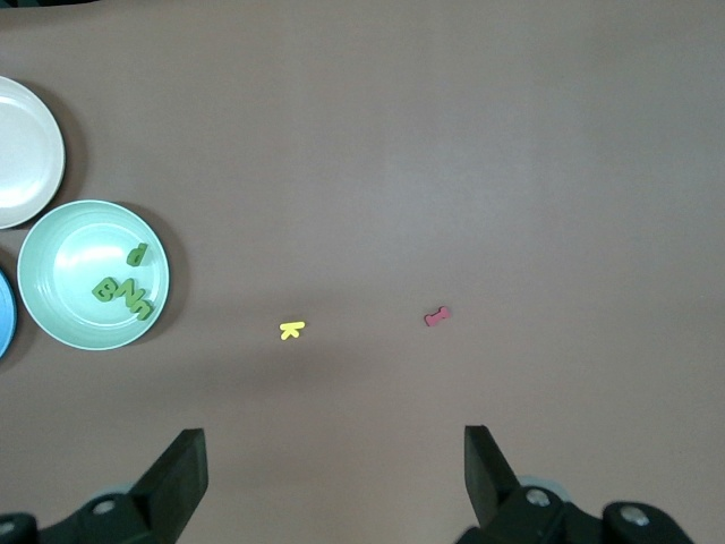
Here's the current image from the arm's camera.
Q: What's the camera's distance to the spot at pixel (202, 128)?
A: 1.991 m B: 1.078 m C: 0.584 m
A: C
Q: I'd like the distance from the camera to the spot at pixel (278, 102).
A: 1.639 m B: 0.977 m C: 0.583 m D: 2.749 m
A: C
Q: What's the depth to the spot at pixel (288, 235)?
A: 0.363 m B: 0.596 m
A: B
Q: What's the range from the camera to the spot at pixel (205, 319)?
A: 0.603 m B: 0.943 m C: 0.247 m D: 0.386 m
A: A
Q: Estimate the real-world distance between the spot at pixel (620, 159) and the spot at pixel (425, 388).
A: 0.412 m B: 0.256 m C: 0.159 m D: 0.099 m
A: A
Q: From the viewpoint of this shot, is the spot at pixel (303, 50) under 0.8 m away?
A: No B: Yes
A: B
Q: Estimate, in the real 3D scene, the distance from the spot at pixel (278, 102) to the spot at pixel (202, 128).
A: 0.152 m B: 0.076 m C: 0.108 m
A: C
Q: I want to know how far the spot at pixel (205, 319) is from the spot at pixel (303, 50).
A: 0.385 m B: 0.774 m
A: A
